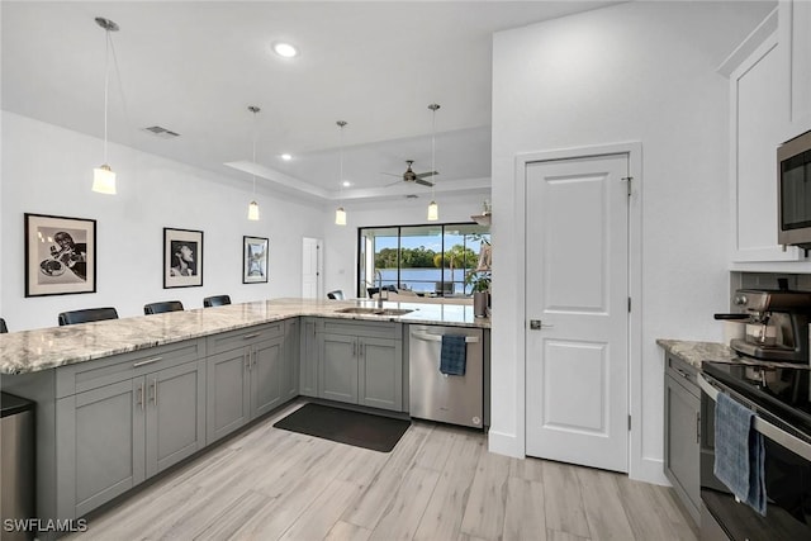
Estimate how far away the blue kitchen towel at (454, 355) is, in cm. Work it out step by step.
Endpoints: (454, 333), (452, 376)
Real size ~ 34.0 cm
Apparent size = sqrt((454 - 452)**2 + (376 - 333)**2) = 43 px
Focal length ~ 340 px
Distance from the camera = focal length * real size / apparent size = 340 * 34.0 / 43 = 268.8 cm
